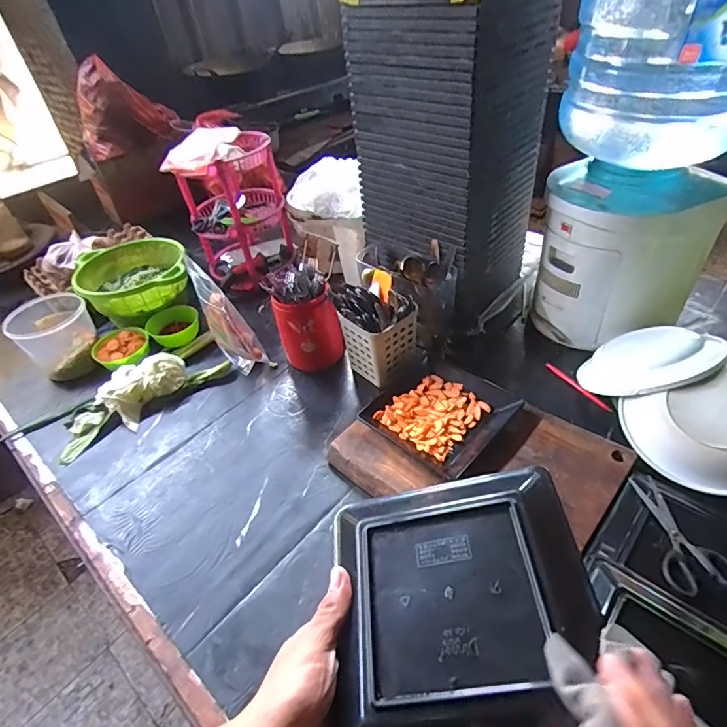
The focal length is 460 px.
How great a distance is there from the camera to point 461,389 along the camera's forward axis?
780mm

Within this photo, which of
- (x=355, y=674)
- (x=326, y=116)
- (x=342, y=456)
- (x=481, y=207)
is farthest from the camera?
(x=326, y=116)

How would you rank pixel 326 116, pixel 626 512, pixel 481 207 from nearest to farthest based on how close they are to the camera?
pixel 626 512 → pixel 481 207 → pixel 326 116

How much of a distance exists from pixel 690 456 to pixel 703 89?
0.476 meters

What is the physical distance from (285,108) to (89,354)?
4.789ft

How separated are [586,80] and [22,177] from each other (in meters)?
2.304

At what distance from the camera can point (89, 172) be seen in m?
1.453

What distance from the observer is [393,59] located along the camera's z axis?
0.715 m

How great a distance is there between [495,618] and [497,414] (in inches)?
17.46

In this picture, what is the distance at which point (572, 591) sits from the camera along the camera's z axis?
12.67 inches

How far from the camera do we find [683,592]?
1.665 ft

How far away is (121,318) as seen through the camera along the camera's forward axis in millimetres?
1009

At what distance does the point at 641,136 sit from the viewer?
0.620 m

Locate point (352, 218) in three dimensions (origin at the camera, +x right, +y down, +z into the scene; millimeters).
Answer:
(-24, -307, 973)

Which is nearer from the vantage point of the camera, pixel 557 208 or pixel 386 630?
pixel 386 630

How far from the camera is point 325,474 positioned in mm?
735

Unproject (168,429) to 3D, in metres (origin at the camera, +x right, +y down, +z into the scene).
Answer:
(-0.351, 0.118, 0.825)

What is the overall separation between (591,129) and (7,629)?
6.568 ft

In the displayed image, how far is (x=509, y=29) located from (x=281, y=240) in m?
0.698

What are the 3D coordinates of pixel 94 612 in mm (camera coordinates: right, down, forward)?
(-840, 776, 1431)

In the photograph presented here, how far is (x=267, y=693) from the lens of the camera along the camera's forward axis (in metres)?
0.318

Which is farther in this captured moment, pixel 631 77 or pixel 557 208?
pixel 557 208
